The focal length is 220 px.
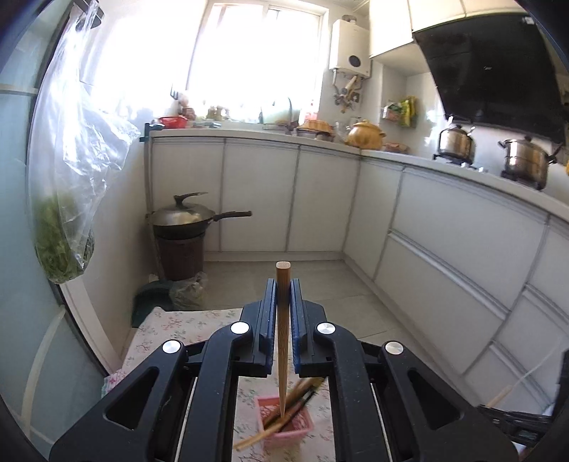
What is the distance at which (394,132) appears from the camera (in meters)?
1.449

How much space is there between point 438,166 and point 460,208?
0.192 m

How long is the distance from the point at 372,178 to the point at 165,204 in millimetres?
1153

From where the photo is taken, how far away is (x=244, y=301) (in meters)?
1.021

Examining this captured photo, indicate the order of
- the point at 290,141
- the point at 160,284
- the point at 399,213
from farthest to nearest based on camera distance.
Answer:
the point at 290,141 > the point at 399,213 > the point at 160,284

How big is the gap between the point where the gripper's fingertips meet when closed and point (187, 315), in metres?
0.506

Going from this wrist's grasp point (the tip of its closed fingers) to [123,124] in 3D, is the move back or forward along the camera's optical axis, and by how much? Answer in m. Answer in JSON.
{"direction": "forward", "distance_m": 0.108}

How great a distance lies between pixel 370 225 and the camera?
3.850ft

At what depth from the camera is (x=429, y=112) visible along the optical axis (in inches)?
46.10

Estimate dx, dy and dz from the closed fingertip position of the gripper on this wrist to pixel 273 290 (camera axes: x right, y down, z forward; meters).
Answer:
(-0.005, -0.005, -0.020)

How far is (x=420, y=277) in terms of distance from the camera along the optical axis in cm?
80.3

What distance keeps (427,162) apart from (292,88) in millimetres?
1305

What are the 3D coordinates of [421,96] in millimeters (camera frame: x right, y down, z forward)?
(1058, -1056, 1204)

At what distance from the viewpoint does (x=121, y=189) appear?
25.93 inches

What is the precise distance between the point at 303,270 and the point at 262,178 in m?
0.611

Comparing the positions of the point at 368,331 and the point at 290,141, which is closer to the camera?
the point at 368,331

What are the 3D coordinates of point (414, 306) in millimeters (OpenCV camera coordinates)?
(582, 334, 821)

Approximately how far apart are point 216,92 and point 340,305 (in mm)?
1737

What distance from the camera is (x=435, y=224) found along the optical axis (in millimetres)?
733

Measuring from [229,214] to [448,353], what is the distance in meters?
1.080

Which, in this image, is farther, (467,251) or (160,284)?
(160,284)

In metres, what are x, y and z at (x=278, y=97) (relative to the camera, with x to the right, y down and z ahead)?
(-0.037, -0.917, 1.293)

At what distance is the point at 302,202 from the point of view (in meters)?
1.267

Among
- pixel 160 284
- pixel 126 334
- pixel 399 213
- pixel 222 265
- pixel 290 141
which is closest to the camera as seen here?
pixel 126 334

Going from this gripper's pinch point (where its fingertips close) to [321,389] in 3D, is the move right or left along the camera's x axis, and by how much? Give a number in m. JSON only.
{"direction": "right", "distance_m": 0.079}

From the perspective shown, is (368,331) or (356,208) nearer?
(368,331)

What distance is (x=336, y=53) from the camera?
4.196 feet
